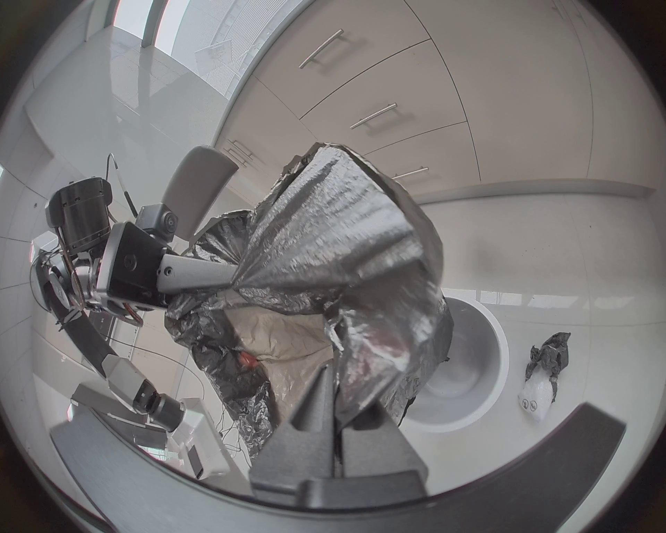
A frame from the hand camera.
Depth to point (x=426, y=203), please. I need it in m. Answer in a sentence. The z-distance from the camera to point (x=426, y=203) is 0.704 m.
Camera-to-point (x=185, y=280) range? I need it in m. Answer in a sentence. The distance between the lens and point (x=185, y=280) is 0.100 m.
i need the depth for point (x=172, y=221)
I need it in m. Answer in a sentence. The depth of point (x=172, y=221) is 0.129 m.
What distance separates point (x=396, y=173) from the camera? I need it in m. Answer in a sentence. Measured from the camera, point (x=396, y=173) is 0.572 m away.
